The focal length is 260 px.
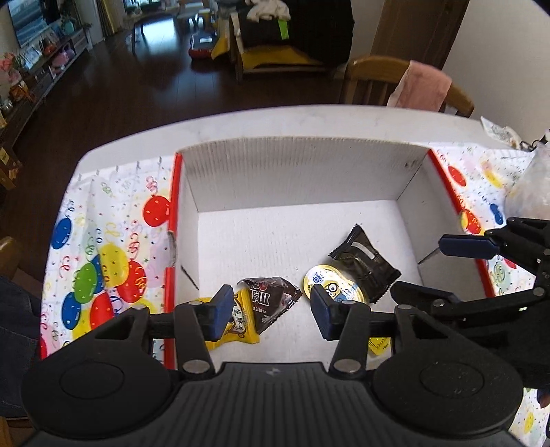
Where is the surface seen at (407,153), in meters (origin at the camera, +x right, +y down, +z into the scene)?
(0.156, -0.087, 0.259)

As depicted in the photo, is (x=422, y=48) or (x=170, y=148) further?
(x=422, y=48)

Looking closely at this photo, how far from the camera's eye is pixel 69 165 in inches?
51.01

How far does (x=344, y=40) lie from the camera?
1.438 metres

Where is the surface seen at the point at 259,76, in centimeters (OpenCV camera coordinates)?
(-10.4, -120.2, 176.7)

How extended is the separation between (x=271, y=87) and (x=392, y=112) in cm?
150.3

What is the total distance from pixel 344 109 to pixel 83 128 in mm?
1984

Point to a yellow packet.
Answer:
(237,326)

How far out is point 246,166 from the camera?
25.8cm

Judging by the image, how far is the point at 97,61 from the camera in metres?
2.134

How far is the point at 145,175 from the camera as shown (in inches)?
13.34

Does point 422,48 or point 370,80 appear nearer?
point 370,80

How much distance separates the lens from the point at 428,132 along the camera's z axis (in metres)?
0.432

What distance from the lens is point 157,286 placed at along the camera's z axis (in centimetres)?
26.5

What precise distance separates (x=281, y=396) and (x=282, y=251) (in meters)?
0.245

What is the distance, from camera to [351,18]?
50.66 inches

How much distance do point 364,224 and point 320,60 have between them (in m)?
1.761

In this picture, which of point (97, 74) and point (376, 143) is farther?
point (97, 74)
